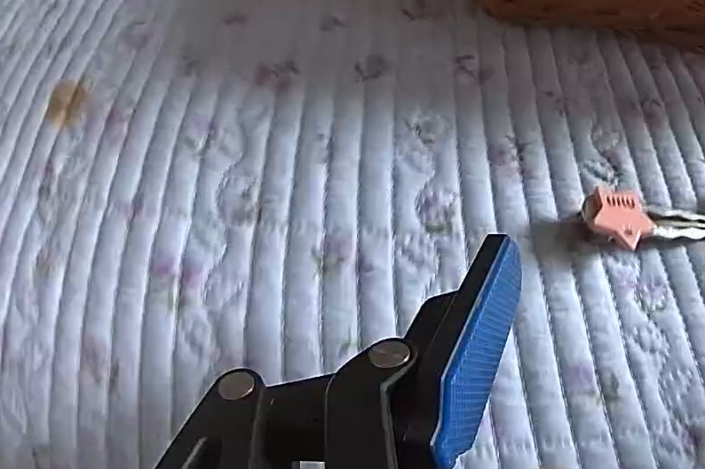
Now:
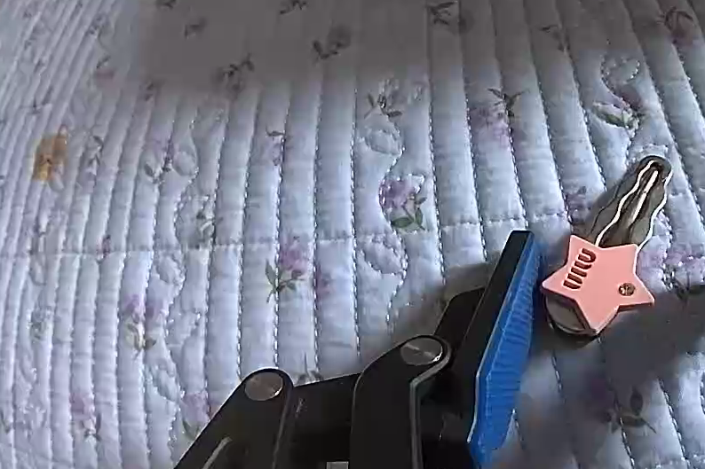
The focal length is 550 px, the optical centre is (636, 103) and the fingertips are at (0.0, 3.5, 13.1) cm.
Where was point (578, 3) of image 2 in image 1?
[575, 76]
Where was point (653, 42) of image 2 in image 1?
[631, 119]
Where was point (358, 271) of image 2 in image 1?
[396, 264]
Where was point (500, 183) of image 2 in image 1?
[514, 209]
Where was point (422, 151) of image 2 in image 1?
[451, 175]
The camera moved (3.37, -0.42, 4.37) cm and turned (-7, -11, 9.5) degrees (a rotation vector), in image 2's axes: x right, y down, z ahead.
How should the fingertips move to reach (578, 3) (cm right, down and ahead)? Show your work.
Same point in image 1: (575, 76)
Lens distortion: small
Corrected for the turn = (575, 76) rotated by (7, 11, -9.5) degrees = (671, 10)
Disparity in x = 671 - 578 = 93 px
Pixels from centre = 671 - 636 = 35 px
Depth = (focal length * move right - pixels from centre * move ahead) / disparity = (550 * 3.37 - 35 * 4.37) / 93 = (1853.5 - 152.95) / 93 = 1700.55 / 93 = 18.3 cm
Right of the camera = (x - centre x) * depth / focal length = (578 - 636) * 18.3 / 550 = -1.9 cm
Down from the camera = (y - centre y) * depth / focal length = (3 - 103) * 18.3 / 550 = -3.3 cm
Offset = (right, down, depth) - fingertips = (-1.9, -3.3, 18.3) - (0.0, 3.5, 13.1) = (-1.9, -6.8, 5.2) cm
Between the fingers? no
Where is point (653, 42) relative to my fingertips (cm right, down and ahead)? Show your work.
Same point in image 1: (631, 119)
Lens distortion: small
Corrected for the turn = (631, 119) rotated by (7, 11, -9.5) degrees = (735, 43)
Disparity in x = 735 - 653 = 82 px
Pixels from centre = 735 - 636 = 99 px
Depth = (focal length * move right - pixels from centre * move ahead) / disparity = (550 * 3.37 - 99 * 4.37) / 82 = (1853.5 - 432.63) / 82 = 1420.87 / 82 = 17.3 cm
Right of the camera = (x - centre x) * depth / focal length = (653 - 636) * 17.3 / 550 = 0.5 cm
Down from the camera = (y - centre y) * depth / focal length = (42 - 103) * 17.3 / 550 = -1.9 cm
Offset = (right, down, depth) - fingertips = (0.5, -1.9, 17.3) - (0.0, 3.5, 13.1) = (0.5, -5.4, 4.2) cm
Between the fingers? no
